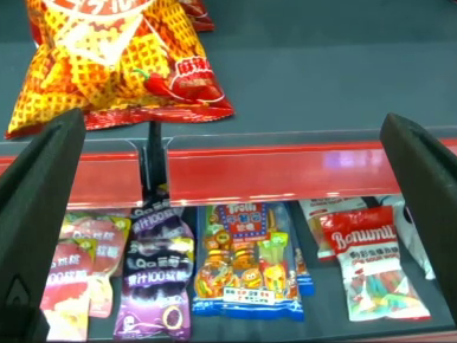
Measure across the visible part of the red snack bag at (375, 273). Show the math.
Real size ≈ 17.2 cm
Endpoints: (357, 210), (389, 318)
Size in the image = √((389 − 357)² + (318 − 210)²) = 113 px
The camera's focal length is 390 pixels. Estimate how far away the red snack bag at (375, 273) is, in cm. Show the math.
Depth = focal length × real size ÷ size in the image = 390 × 17.2 ÷ 113 = 59.4 cm
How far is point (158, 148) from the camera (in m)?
0.272
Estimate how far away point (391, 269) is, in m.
0.602
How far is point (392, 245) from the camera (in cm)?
62.6
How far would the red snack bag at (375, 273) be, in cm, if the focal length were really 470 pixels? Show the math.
Depth = focal length × real size ÷ size in the image = 470 × 17.2 ÷ 113 = 71.5 cm
